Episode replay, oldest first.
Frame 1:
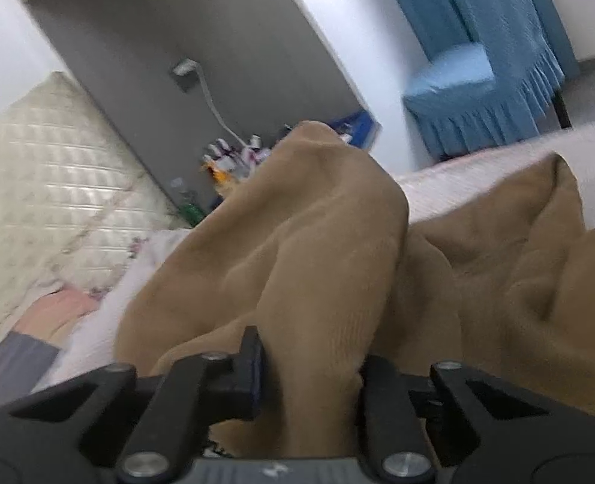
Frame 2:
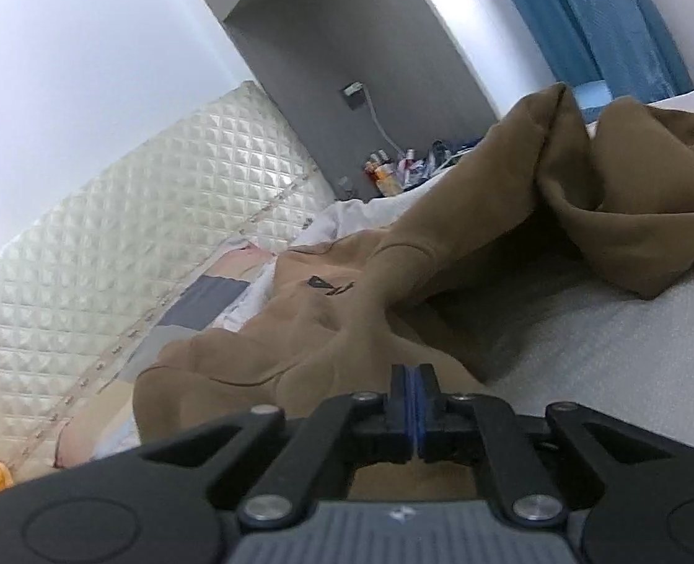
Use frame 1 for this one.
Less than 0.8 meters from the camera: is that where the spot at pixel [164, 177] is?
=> No
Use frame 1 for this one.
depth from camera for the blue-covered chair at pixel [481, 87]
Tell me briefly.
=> Close to 1.22 meters.
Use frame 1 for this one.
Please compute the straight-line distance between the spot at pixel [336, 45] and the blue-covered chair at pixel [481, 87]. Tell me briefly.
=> I'd say 0.46 meters.
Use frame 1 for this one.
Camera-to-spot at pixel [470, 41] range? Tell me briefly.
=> About 1.74 meters.
